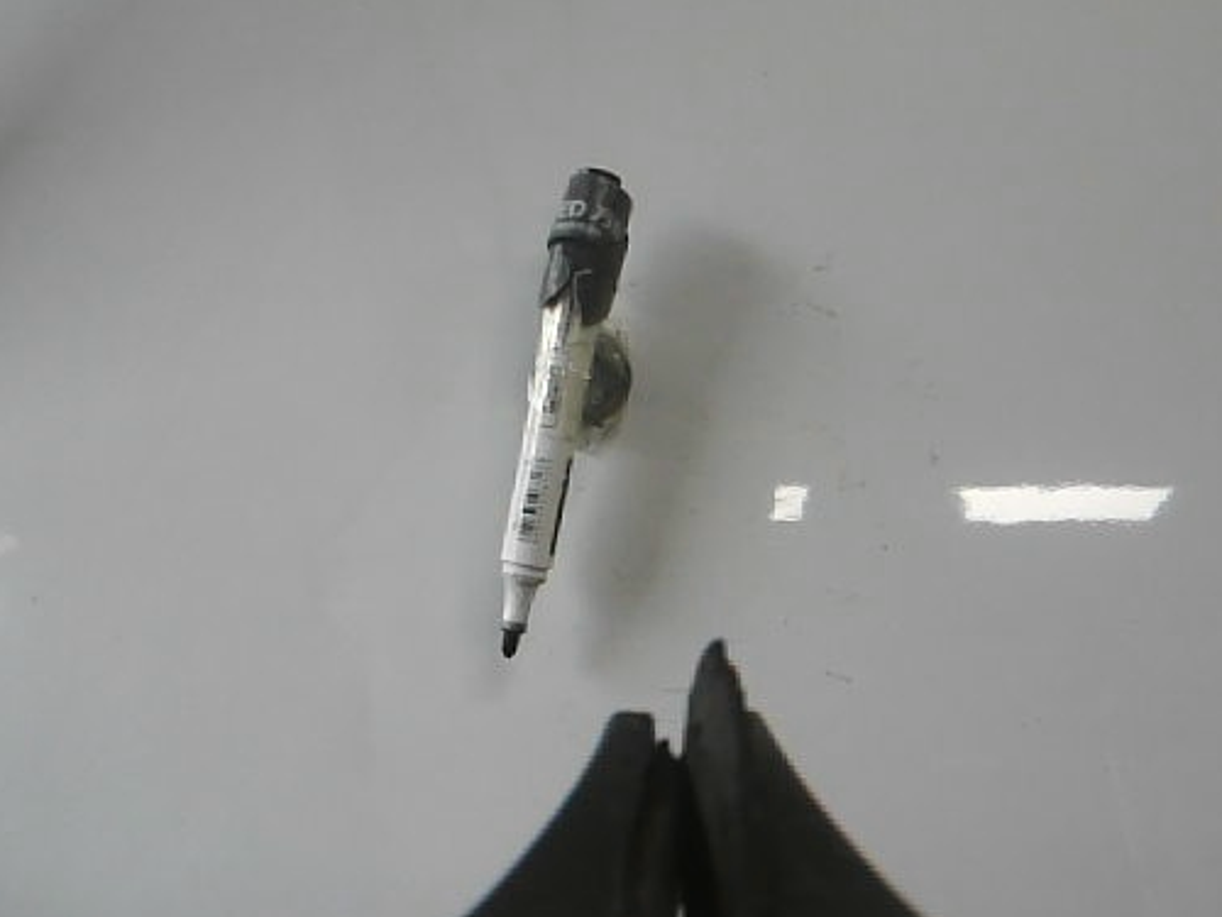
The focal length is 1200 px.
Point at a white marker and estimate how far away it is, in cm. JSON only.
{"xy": [556, 431], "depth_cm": 33.1}
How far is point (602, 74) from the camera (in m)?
0.365
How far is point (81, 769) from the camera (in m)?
0.349
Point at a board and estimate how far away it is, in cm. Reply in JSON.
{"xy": [1130, 284], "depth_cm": 35.5}
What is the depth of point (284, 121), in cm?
36.6
